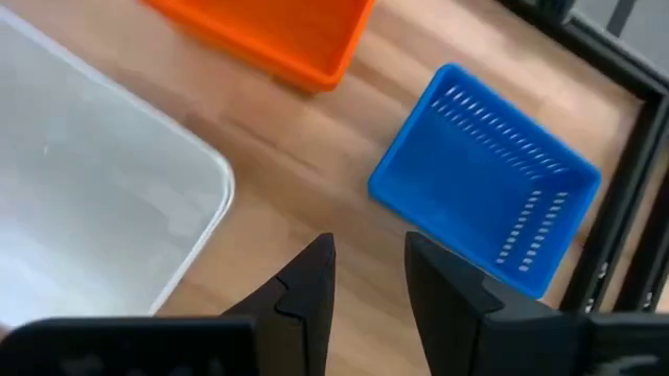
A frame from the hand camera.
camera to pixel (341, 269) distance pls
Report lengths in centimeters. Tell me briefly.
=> Depth: 28.6 cm.
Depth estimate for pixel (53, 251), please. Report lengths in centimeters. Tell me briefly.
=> The camera is 25.0 cm from pixel (53, 251).
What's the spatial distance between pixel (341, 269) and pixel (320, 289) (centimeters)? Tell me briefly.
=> My estimate is 22.2 cm.
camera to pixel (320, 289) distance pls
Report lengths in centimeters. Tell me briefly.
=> 6.9 cm, roughly.
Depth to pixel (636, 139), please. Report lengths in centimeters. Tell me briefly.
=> I'd say 33.5 cm.
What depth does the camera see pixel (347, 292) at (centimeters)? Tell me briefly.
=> Roughly 28.6 cm from the viewpoint.
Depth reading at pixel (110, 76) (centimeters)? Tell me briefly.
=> I'd say 26.5 cm.
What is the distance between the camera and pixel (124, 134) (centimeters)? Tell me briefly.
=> About 26.3 cm from the camera.
